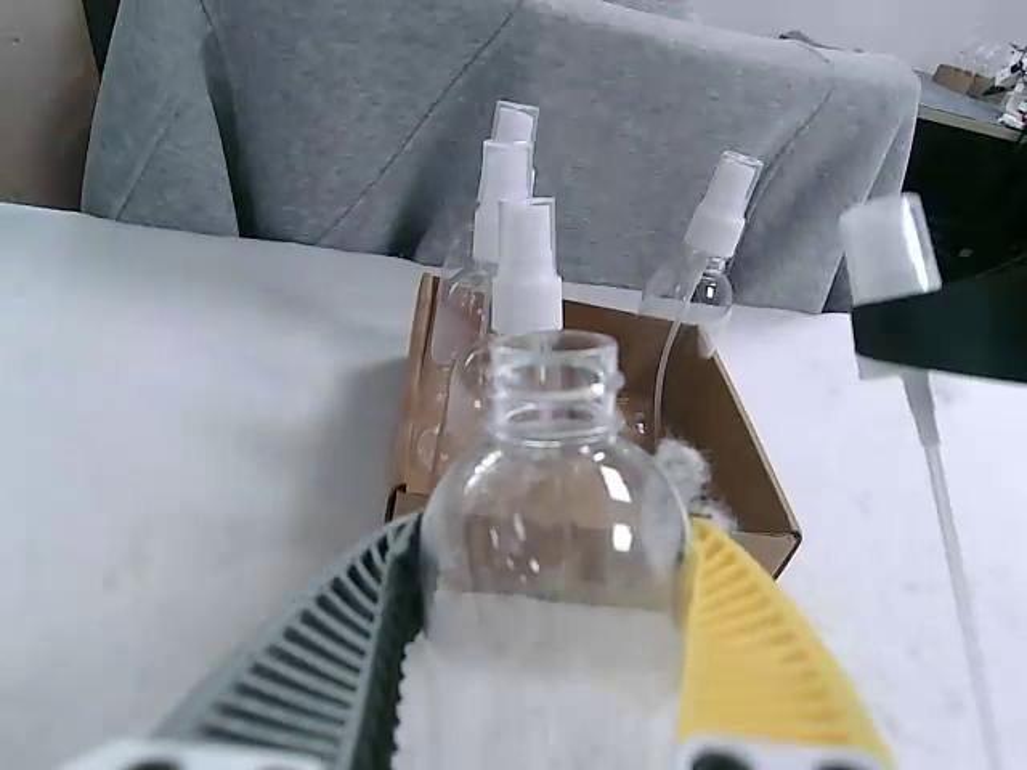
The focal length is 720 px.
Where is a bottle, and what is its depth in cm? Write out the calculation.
Pixel: (554, 528)
Edges: (422, 548), (686, 548)
Span in the image = 686 - 422 = 264 px
Physical span ≈ 4.2 cm
Distance = focal length · physical span / span in the image = 720 · 4.2 / 264 = 11.5 cm
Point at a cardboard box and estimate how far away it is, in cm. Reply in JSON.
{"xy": [703, 408], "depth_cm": 39.2}
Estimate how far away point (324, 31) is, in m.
0.437
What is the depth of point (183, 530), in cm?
30.9
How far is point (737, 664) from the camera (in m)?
0.091
